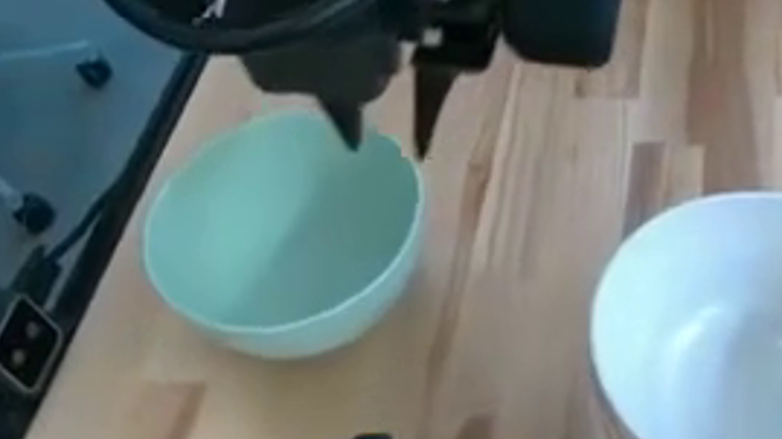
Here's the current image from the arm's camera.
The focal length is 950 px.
Q: Estimate, in the real 3D scene, the distance from the white bowl @ (780, 327) to the mint green bowl @ (283, 222). A rough figure will do.
A: about 30 cm
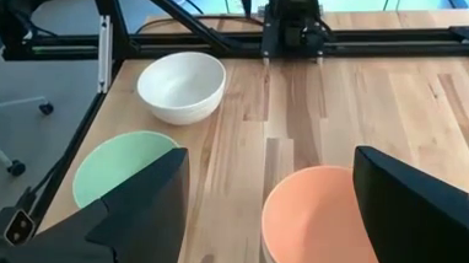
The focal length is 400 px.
Q: Estimate, in the real 3D scene, the distance from the white bowl @ (183, 80) to the salmon-orange bowl @ (319, 252). A rough figure will do.
A: about 41 cm
